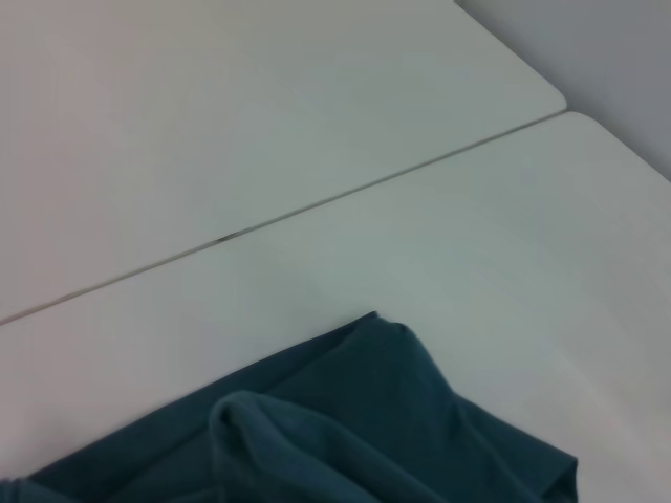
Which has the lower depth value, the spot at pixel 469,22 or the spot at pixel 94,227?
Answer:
the spot at pixel 94,227
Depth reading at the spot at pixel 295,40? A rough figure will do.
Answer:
62 centimeters
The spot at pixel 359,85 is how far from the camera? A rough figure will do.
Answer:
60 centimeters
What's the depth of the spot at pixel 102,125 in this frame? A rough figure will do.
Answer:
48 centimeters
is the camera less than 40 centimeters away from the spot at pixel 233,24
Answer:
no
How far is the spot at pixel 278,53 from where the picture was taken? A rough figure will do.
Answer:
60 centimeters
